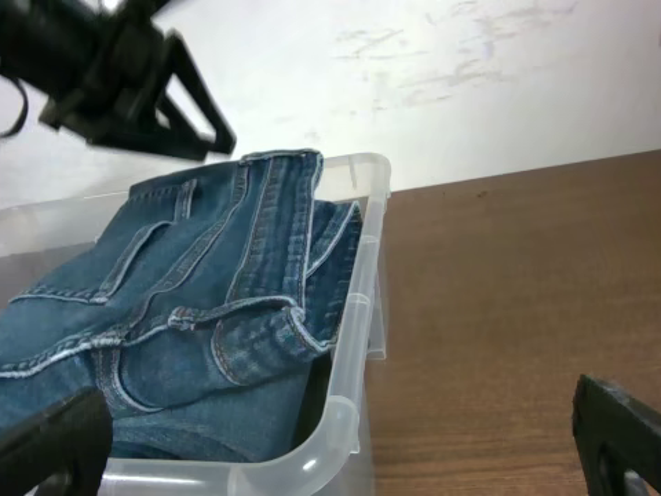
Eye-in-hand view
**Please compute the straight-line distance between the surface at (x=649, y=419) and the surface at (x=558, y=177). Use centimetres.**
The distance is about 56.5 centimetres.

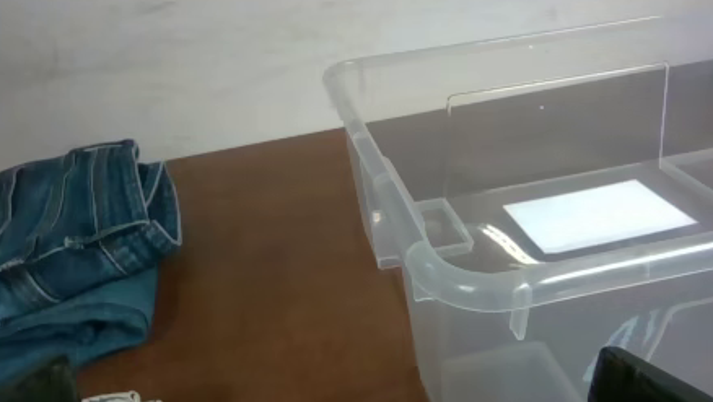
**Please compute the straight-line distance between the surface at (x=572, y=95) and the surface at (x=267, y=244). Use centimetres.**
The distance is about 28.1 centimetres.

